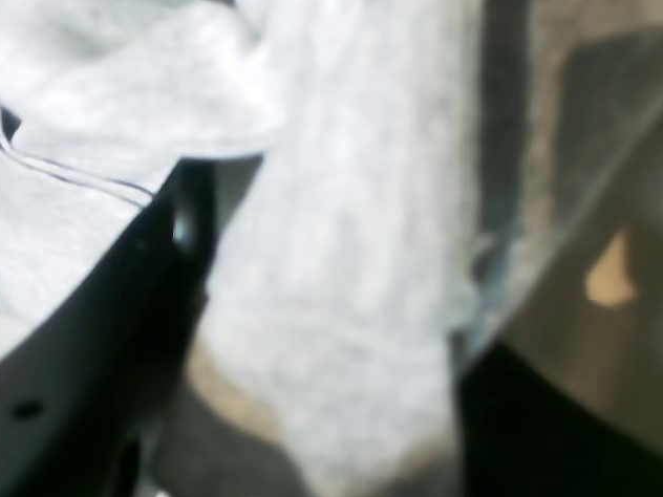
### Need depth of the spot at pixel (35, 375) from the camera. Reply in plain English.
Relative to the camera, the spot at pixel (35, 375) sits at a depth of 6.0 centimeters.

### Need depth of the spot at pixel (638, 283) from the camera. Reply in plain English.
Relative to the camera, the spot at pixel (638, 283) sits at a depth of 9.7 centimeters.

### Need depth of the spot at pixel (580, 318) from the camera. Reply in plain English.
Relative to the camera, the spot at pixel (580, 318) sits at a depth of 10.2 centimeters.

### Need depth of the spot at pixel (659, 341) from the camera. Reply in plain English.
Relative to the camera, the spot at pixel (659, 341) sits at a depth of 10.1 centimeters.

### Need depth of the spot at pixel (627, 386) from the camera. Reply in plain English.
Relative to the camera, the spot at pixel (627, 386) sits at a depth of 10.6 centimeters.

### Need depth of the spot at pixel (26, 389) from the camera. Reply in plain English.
Relative to the camera, the spot at pixel (26, 389) sits at a depth of 5.8 centimeters.

